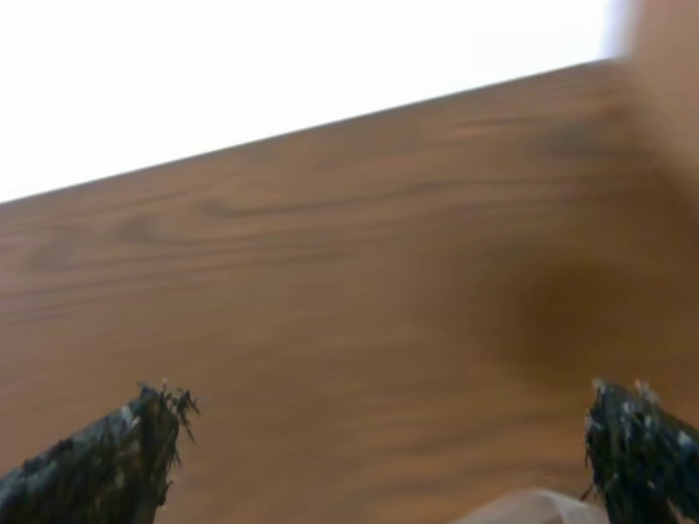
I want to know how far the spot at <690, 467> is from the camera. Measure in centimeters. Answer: 6.1 centimeters
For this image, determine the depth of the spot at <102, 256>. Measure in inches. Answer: 17.2 inches
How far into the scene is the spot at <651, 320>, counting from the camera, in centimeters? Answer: 28.7 centimeters
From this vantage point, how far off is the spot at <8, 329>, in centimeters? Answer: 41.7 centimeters
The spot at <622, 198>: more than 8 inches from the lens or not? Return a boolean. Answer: True
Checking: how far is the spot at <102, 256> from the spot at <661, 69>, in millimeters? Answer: 499 millimeters
